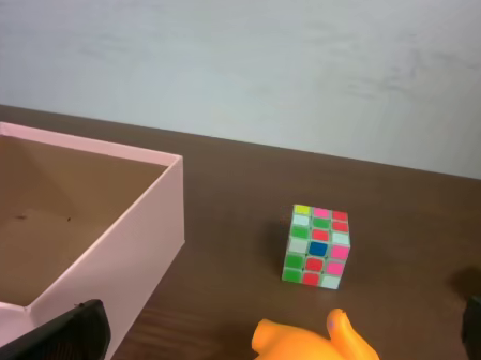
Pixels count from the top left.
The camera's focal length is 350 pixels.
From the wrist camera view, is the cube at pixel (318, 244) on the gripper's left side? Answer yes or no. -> No
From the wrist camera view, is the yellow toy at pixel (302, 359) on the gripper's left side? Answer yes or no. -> No
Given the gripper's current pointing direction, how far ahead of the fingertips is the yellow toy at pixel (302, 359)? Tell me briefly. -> About 7.3 centimetres, forward only.
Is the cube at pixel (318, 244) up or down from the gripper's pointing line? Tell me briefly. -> The gripper should go down.
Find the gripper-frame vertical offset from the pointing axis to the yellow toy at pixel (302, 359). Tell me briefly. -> 10.4 centimetres down relative to the gripper axis.
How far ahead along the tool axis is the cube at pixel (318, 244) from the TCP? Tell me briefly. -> Around 19.4 centimetres to go.
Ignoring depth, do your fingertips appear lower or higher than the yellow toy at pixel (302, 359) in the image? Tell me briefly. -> In the image, the fingertips appear higher than the yellow toy at pixel (302, 359).
